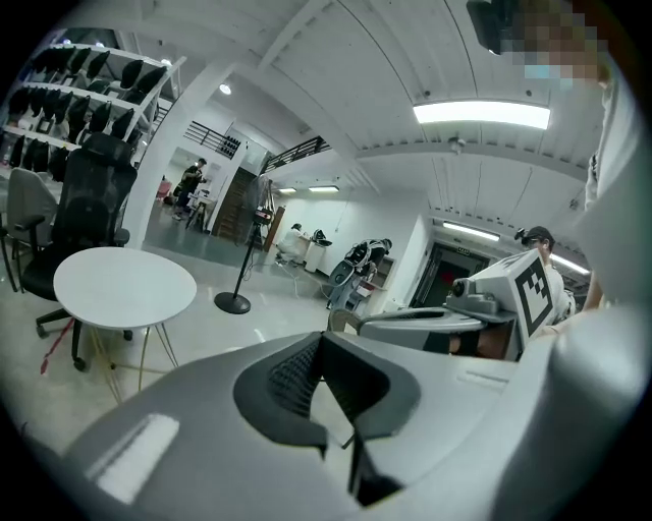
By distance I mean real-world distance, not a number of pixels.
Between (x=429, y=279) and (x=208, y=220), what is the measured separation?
625.3 cm

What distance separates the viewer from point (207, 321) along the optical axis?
43.36 inches

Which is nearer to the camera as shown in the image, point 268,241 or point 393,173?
point 393,173

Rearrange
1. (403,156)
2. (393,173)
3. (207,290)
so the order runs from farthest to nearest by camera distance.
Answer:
1. (393,173)
2. (403,156)
3. (207,290)

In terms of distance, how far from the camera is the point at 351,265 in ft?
7.66

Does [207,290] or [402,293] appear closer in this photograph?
[207,290]

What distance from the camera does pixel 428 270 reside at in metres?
4.35

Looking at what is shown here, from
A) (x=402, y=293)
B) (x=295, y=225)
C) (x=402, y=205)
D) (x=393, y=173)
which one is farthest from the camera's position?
(x=295, y=225)

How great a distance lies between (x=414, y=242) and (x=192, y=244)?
3.98 metres

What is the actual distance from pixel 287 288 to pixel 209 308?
4.460 feet

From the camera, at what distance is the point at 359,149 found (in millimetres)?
2373

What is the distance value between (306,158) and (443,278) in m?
5.43

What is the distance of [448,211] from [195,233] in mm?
5403

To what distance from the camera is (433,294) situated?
417.7 cm

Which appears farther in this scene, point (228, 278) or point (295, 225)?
point (295, 225)

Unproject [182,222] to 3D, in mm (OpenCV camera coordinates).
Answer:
(-3241, -817, 2796)

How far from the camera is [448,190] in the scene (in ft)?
7.29

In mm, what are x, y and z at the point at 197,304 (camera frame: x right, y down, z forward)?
(-1213, 462, 1211)

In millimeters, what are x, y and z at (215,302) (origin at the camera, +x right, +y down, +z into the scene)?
(-1117, 477, 1384)

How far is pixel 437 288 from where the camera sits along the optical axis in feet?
13.59

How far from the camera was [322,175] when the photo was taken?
156.34 inches

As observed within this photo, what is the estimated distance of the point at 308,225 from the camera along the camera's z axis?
4855 mm

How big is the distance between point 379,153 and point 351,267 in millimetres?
1876
